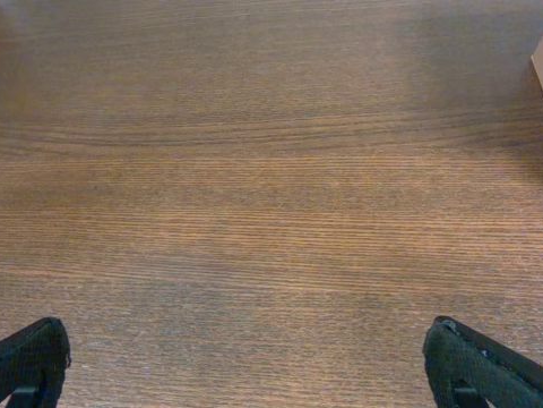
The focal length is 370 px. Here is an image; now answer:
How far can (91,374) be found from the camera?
19.3 cm

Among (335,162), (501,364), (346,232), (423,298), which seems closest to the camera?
(501,364)

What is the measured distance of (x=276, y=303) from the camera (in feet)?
0.670

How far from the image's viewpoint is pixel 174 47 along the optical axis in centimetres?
34.5

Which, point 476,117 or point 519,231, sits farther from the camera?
point 476,117

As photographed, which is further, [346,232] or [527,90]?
[527,90]

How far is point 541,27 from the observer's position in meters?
0.299

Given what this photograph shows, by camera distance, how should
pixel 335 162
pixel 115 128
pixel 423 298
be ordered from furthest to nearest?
pixel 115 128 > pixel 335 162 > pixel 423 298

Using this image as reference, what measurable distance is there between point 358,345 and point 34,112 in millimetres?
327

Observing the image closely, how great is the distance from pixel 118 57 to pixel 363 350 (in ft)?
1.094

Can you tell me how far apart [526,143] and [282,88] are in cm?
17.2

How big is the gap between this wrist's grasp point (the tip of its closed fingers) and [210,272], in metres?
0.127

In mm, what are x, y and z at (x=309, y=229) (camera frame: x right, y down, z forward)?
(23, 15, 226)

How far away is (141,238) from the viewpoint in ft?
0.773

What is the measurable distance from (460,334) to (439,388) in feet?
0.057

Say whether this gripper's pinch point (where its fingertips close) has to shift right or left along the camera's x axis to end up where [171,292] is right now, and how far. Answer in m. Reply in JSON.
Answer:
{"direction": "left", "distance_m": 0.053}

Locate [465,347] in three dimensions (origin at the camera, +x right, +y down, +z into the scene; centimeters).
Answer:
(4.2, 3.1, 8.1)

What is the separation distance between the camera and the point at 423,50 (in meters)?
0.301

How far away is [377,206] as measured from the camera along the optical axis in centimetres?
23.0

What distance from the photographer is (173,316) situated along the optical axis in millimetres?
206

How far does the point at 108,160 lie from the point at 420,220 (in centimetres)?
22.5

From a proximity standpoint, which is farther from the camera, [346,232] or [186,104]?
[186,104]

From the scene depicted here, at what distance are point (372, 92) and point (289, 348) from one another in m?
0.196

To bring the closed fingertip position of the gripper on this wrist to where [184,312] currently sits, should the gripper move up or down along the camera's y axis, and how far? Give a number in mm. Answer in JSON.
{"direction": "down", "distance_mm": 28}

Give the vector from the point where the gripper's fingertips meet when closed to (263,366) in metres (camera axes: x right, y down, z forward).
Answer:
(0.002, 0.049, 0.092)

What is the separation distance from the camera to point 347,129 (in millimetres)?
266

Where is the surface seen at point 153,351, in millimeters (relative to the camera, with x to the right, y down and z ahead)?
(-65, 81, 196)
